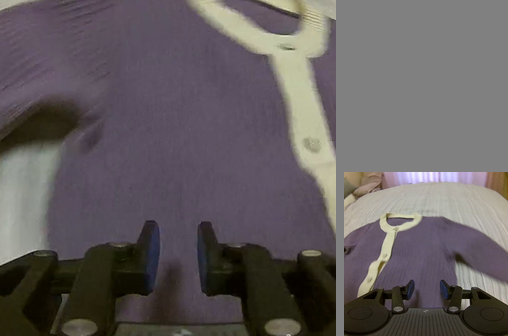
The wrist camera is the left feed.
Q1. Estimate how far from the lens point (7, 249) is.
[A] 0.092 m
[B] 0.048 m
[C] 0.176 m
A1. [C]

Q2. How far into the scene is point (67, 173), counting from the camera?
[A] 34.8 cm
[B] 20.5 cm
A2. [B]

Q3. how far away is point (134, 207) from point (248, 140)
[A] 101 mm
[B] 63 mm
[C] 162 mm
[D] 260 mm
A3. [A]

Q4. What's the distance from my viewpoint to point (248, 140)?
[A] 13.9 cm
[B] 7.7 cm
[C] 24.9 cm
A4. [C]

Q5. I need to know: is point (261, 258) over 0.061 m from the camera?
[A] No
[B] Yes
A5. [B]

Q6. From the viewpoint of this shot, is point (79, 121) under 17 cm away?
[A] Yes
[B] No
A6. [B]

